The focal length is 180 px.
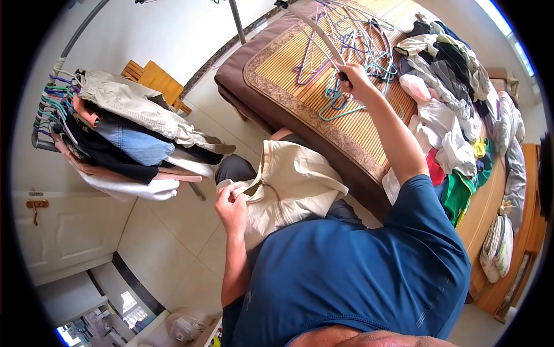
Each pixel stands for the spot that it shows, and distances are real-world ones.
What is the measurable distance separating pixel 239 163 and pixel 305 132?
0.238 m

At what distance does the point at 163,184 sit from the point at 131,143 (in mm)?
208

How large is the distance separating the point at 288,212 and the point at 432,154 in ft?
1.557

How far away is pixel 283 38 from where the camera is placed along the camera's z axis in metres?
0.501

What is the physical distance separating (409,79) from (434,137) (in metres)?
0.201

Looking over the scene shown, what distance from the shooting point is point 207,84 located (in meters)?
1.033

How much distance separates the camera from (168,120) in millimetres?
381

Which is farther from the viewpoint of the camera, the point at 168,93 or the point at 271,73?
the point at 168,93

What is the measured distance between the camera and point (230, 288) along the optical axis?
0.360 m

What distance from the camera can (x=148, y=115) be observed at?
321mm

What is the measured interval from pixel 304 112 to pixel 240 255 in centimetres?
42.4

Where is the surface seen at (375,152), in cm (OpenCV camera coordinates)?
(27.7, -6.7, 47.1)

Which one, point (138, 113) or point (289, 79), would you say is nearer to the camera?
point (138, 113)

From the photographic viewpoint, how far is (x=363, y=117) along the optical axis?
1.582 feet

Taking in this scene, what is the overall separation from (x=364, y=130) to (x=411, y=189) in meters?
0.252

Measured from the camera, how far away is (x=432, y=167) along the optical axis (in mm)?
381

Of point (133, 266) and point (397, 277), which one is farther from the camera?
point (133, 266)

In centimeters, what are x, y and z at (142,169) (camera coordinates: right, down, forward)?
(-35.5, -1.6, 35.0)

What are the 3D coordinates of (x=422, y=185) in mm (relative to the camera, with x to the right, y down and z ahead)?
(274, 19, 264)

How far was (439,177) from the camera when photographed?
1.241 feet

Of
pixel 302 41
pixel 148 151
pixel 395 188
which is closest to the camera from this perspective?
pixel 148 151

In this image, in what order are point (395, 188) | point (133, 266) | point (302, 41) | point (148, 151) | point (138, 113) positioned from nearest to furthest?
1. point (138, 113)
2. point (148, 151)
3. point (395, 188)
4. point (302, 41)
5. point (133, 266)

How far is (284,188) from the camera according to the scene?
0.530 metres
